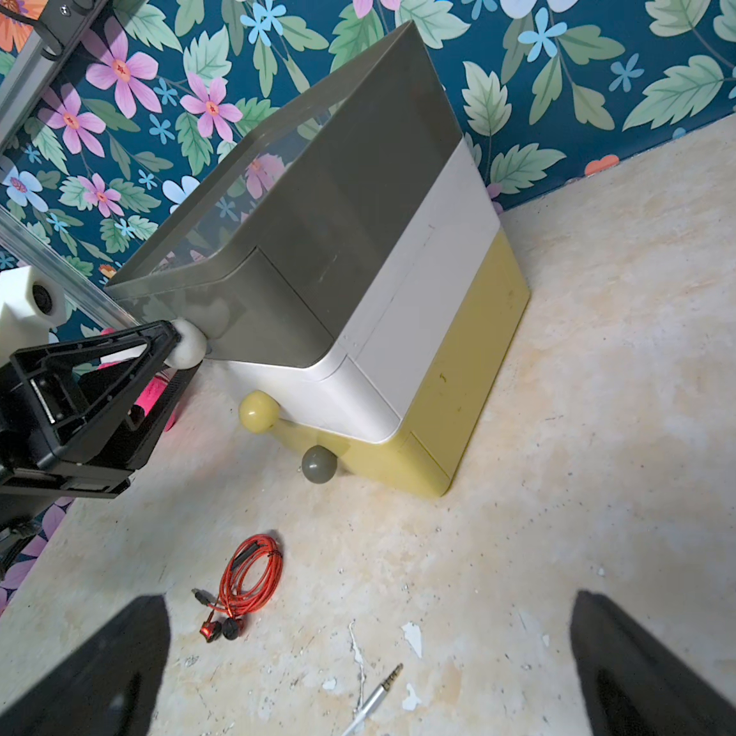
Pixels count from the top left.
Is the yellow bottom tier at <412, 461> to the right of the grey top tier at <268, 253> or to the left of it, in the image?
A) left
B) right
B) right

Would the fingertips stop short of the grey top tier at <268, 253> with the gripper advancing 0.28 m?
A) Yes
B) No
B) No

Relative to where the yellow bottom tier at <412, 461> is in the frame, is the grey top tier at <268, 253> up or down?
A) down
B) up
B) up

